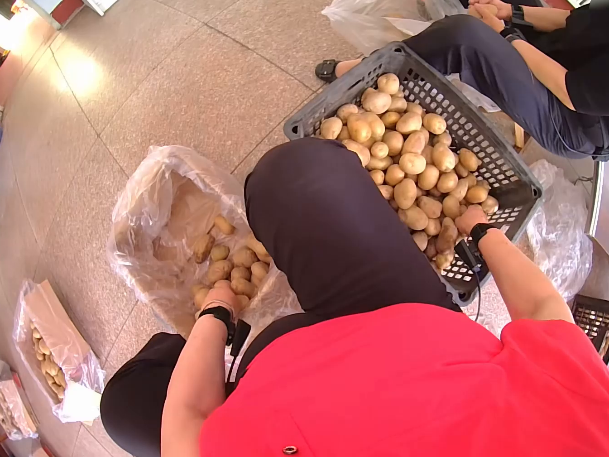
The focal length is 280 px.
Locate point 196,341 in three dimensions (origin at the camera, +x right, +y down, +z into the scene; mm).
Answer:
(-175, 172, 391)

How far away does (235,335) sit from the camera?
476 millimetres

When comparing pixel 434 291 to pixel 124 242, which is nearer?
pixel 434 291

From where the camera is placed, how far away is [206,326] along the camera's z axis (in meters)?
0.421

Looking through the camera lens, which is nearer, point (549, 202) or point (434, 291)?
point (434, 291)

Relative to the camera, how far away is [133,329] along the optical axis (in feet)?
2.478

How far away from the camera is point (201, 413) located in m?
0.278

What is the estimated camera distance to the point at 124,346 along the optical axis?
753mm

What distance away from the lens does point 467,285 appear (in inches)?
18.25

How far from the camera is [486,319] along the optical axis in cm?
69.2

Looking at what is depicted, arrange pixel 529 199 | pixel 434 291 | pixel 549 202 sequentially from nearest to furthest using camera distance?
pixel 434 291, pixel 529 199, pixel 549 202

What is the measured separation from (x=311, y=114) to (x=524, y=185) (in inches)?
19.88

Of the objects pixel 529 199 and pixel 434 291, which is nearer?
pixel 434 291

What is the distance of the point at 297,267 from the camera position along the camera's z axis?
31.1cm

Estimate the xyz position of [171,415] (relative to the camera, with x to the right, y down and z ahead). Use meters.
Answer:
(-0.179, 0.231, 0.267)

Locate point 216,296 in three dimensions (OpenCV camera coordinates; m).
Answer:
(-0.179, 0.133, 0.532)

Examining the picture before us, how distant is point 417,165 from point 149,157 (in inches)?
24.10

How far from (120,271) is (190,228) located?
240mm

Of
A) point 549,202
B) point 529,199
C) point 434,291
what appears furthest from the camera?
point 549,202

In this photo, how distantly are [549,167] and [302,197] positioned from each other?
35.20 inches

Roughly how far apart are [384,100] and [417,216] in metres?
0.272

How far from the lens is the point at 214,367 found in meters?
0.357

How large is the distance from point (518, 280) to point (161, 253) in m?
0.835
